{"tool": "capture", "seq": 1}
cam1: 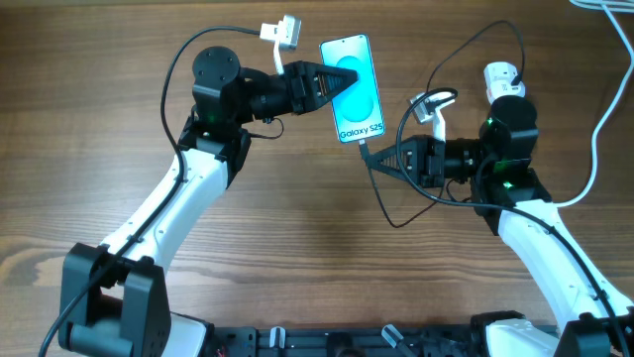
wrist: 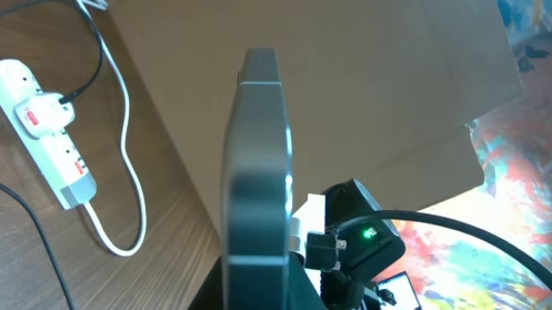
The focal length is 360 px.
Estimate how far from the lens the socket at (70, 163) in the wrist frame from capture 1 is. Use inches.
18.3

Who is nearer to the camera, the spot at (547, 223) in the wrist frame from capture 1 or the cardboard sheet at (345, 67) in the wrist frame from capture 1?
cardboard sheet at (345, 67) in the wrist frame from capture 1

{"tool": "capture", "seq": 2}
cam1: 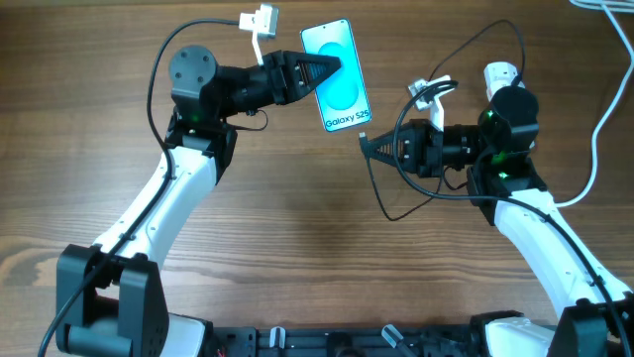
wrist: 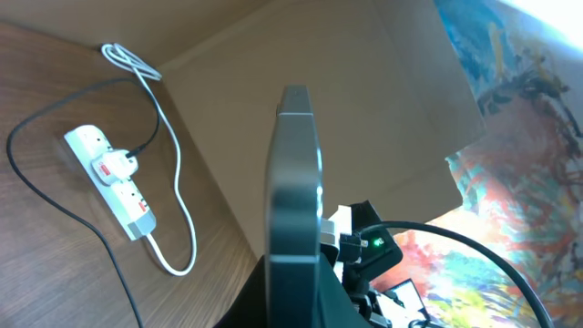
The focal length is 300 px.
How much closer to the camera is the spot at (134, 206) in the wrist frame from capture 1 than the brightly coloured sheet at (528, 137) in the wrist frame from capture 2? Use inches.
55.8

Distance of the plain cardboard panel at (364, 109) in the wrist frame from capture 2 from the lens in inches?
32.4

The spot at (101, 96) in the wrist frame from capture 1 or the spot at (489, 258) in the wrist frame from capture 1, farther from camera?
spot at (489, 258) in the wrist frame from capture 1

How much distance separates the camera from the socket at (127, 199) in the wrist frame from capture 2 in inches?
19.2

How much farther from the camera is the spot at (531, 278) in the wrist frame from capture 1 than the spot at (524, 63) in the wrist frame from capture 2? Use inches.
15.0

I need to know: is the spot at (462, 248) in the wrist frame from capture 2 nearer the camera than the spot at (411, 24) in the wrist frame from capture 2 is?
No

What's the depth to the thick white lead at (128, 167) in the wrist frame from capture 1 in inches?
25.2

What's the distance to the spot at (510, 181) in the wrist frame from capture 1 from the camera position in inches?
86.0

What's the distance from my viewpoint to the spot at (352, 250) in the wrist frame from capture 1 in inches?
11.0

